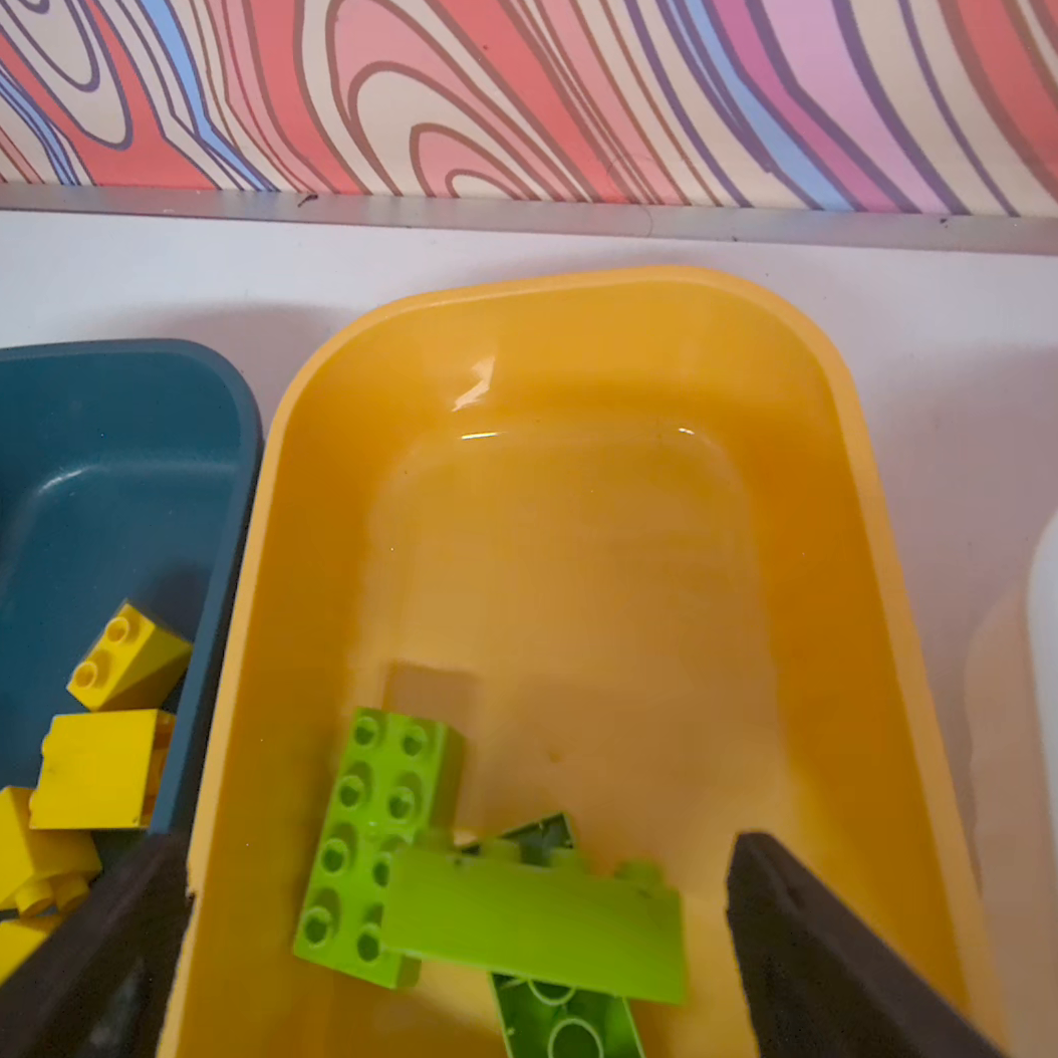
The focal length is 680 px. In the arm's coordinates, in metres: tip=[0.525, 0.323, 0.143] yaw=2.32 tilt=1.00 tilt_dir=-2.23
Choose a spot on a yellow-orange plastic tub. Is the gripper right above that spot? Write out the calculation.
Yellow-orange plastic tub: at (564, 289)
Going straight down, the gripper lands at: (514, 878)
Offset right in the picture ~ 0.026 m
Offset up in the picture ~ 0.149 m
Picture right, in the arm's axes = (cos(yaw), sin(yaw)) = (cos(2.32), sin(2.32)) = (-0.681, 0.732)
Picture up, in the arm's axes = (-sin(yaw), cos(yaw)) = (-0.732, -0.681)
Move = offset right * picture right + offset up * picture up = 0.026 * (-0.681, 0.732) + 0.149 * (-0.732, -0.681) = (-0.127, -0.082) m
New position = tip + move = (0.525, 0.323) + (-0.127, -0.082) = (0.398, 0.241) m
Distance to move = sqrt((-0.127)**2 + (-0.082)**2) = 0.151 m
Lined up (within 0.02 m)? 0.151 >= 0.02, so no
